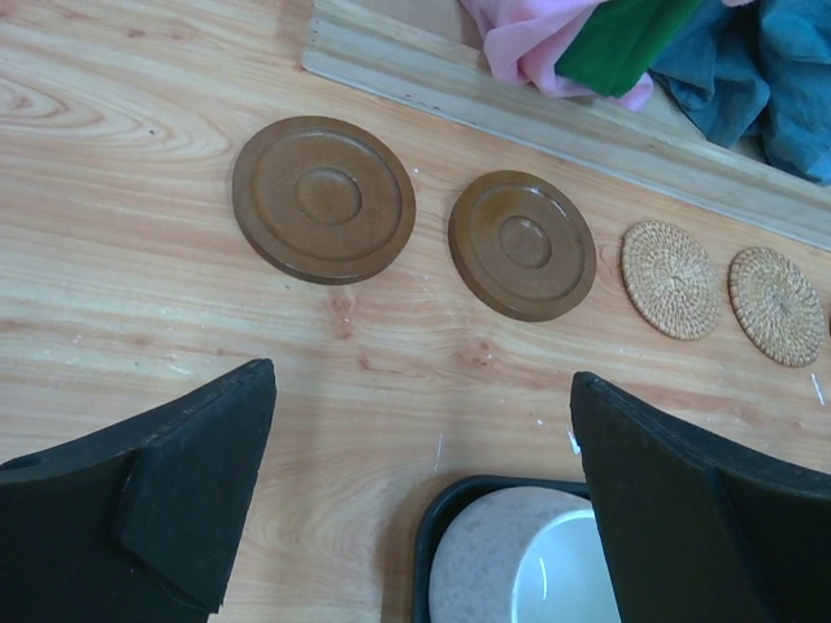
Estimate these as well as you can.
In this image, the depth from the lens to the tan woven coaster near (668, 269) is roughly 15 in.
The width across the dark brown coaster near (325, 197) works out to 4 in.
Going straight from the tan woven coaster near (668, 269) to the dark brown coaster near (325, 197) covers 10 in.
